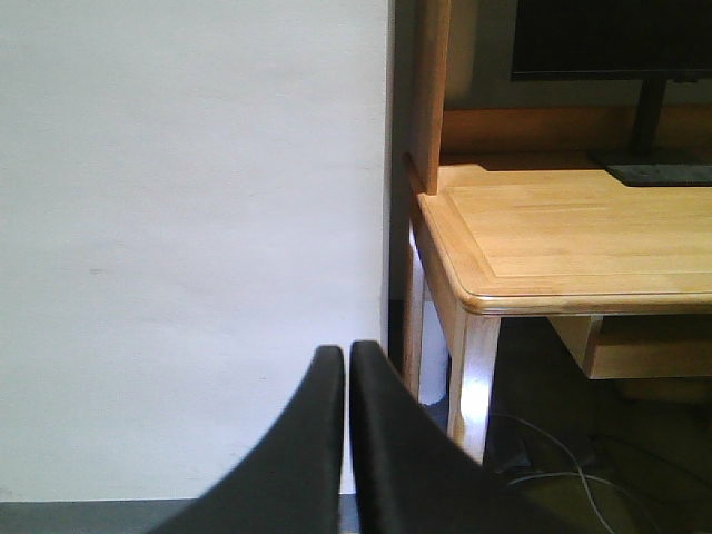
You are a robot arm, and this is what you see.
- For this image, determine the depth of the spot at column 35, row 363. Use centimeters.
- 94.1 cm
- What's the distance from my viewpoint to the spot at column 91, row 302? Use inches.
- 35.0 in
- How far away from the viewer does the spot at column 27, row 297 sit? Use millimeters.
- 885 mm
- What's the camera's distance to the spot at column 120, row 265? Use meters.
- 0.862 m
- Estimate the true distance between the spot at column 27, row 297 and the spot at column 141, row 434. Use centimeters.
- 32.1 cm
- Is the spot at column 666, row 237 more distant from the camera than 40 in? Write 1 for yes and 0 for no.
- 0
